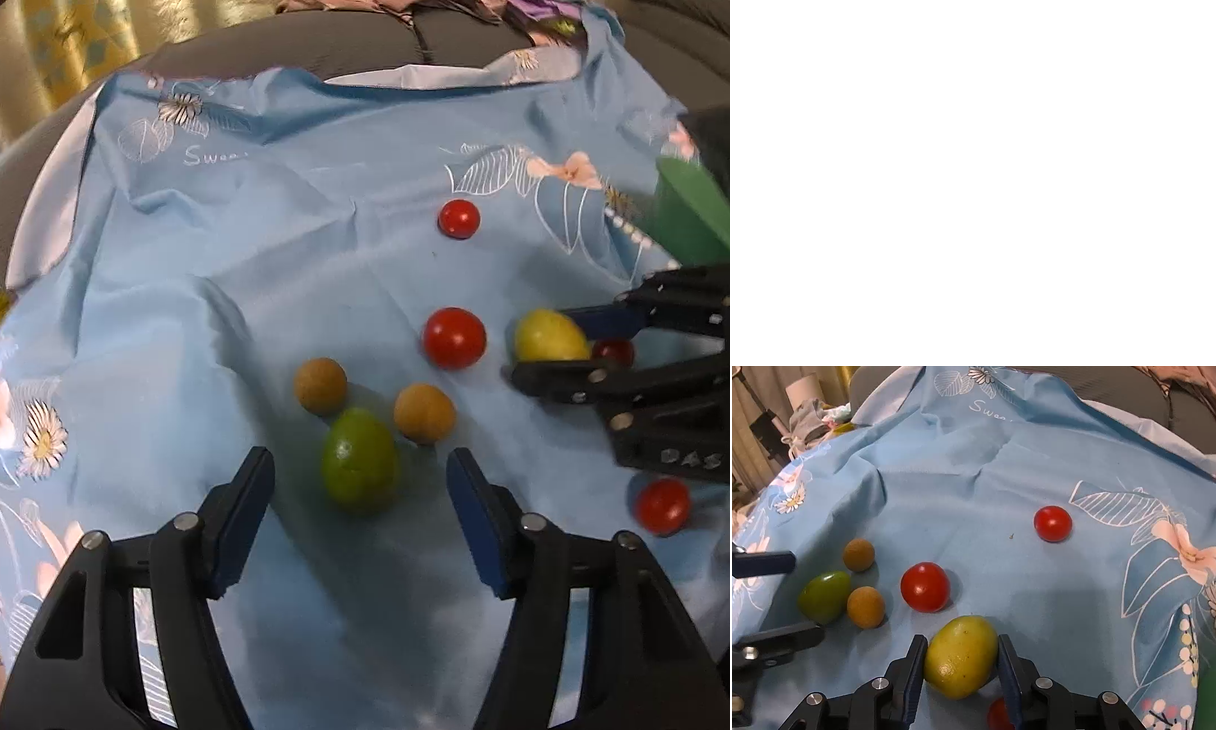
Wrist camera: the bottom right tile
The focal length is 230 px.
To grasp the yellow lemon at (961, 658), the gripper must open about 0.042 m.
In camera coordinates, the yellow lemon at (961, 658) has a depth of 0.098 m.
